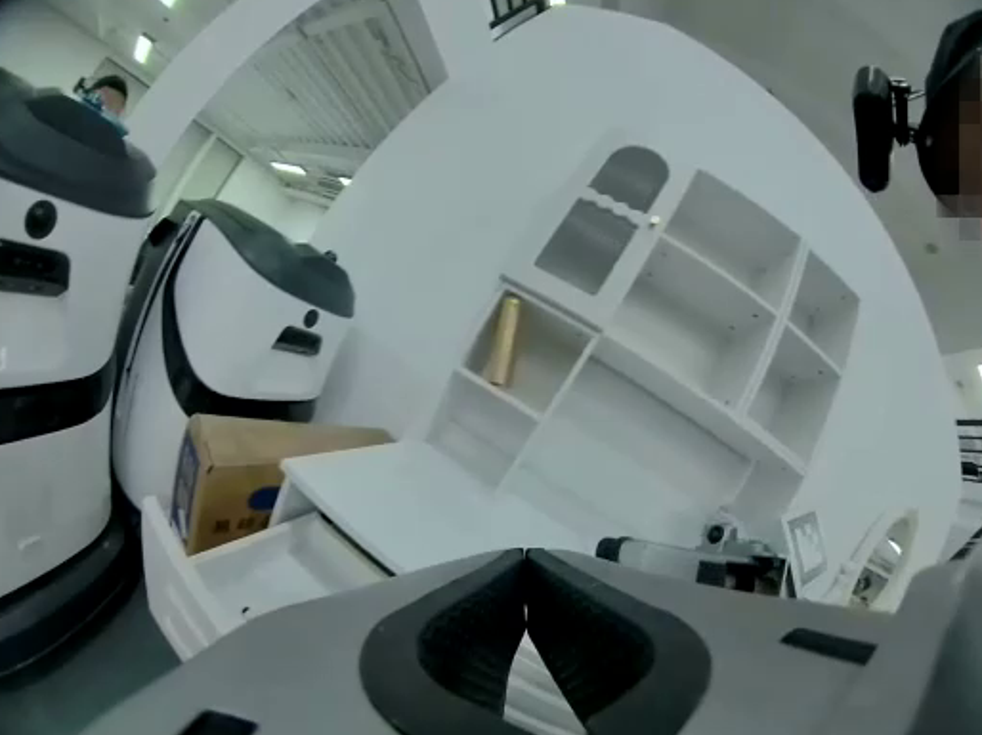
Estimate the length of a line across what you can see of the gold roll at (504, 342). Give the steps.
Real size: about 24.2 cm
Edges: (495, 384), (515, 294)
Apparent size = sqrt((515 - 495)^2 + (384 - 294)^2) = 92 px
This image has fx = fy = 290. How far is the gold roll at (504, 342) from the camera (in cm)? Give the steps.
Depth = focal length * real size / apparent size = 290 * 24.2 / 92 = 76.3 cm
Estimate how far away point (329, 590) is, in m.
0.424
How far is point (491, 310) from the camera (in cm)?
73.2
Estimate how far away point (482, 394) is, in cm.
97.3
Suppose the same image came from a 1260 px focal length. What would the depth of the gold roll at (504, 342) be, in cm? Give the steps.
Depth = focal length * real size / apparent size = 1260 * 24.2 / 92 = 331.4 cm
